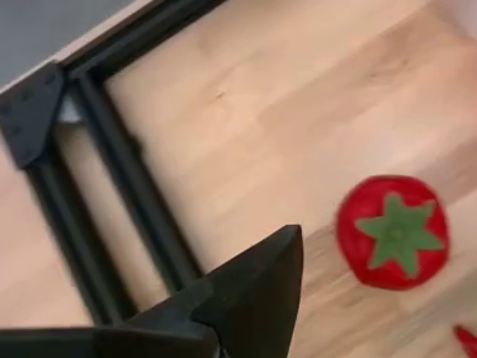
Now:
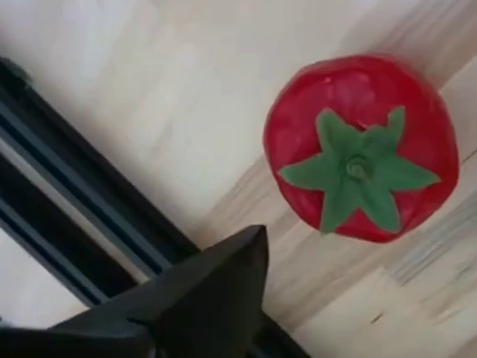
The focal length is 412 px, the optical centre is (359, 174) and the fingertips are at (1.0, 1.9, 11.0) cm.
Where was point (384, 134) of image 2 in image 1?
[421, 212]
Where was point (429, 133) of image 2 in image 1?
[439, 225]
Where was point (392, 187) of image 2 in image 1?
[417, 246]
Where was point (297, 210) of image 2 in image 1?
[350, 254]
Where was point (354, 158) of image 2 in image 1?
[398, 225]
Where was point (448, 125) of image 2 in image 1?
[447, 225]
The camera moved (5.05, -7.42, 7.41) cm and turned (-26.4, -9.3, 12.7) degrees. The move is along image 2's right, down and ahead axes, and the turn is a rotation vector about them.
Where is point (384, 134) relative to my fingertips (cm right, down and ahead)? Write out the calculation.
Match in image 1: (421, 212)
Lens distortion: small
Without the rotation = (421, 212) rotated by (26.4, 9.3, -12.7) degrees = (485, -12)
Shift in y = -12 - 134 = -146 px
Pixels from centre = -12 - 174 = -186 px
Depth = (focal length × move down - pixels from centre × move ahead) / shift = (412 × (-7.42) - (-186) × 7.41) / (-146) = (-3057.04 - (-1378.26)) / (-146) = -1678.78 / (-146) = 11.5 cm
Right of the camera = (x - centre x) × depth / focal length = (384 - 359) × 11.5 / 412 = 0.7 cm
Down from the camera = (y - centre y) × depth / focal length = (134 - 174) × 11.5 / 412 = -1.1 cm
From the fingertips = (right, down, depth) - fingertips = (0.7, -1.1, 11.5) - (1.0, 1.9, 11.0) = (-0.3, -3.0, 0.5) cm
Would closing now pinch that exact spot? no
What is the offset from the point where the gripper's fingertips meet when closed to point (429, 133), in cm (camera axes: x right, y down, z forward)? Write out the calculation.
Match in image 1: (439, 225)
Lens distortion: small
Without the rotation = (439, 225) rotated by (26.4, 9.3, -12.7) degrees = (507, -2)
Shift in y = -2 - 133 = -135 px
Pixels from centre = -2 - 174 = -176 px
Depth = (focal length × move down - pixels from centre × move ahead) / shift = (412 × (-7.42) - (-176) × 7.41) / (-135) = (-3057.04 - (-1304.16)) / (-135) = -1752.88 / (-135) = 13.0 cm
Right of the camera = (x - centre x) × depth / focal length = (429 - 359) × 13.0 / 412 = 2.2 cm
Down from the camera = (y - centre y) × depth / focal length = (133 - 174) × 13.0 / 412 = -1.3 cm
From the fingertips = (right, down, depth) - fingertips = (2.2, -1.3, 13.0) - (1.0, 1.9, 11.0) = (1.2, -3.2, 2.0) cm
Would closing now pinch that exact spot? no
